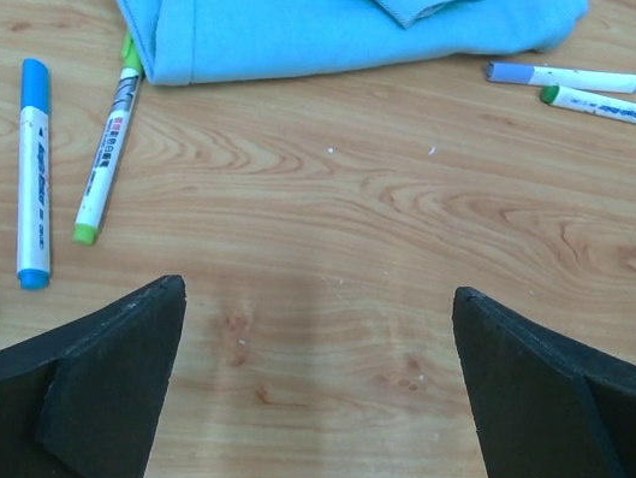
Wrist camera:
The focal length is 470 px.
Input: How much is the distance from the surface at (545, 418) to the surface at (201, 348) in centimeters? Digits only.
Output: 16.8
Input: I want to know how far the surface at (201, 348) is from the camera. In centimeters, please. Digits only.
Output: 22.3
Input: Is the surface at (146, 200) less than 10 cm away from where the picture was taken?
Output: No
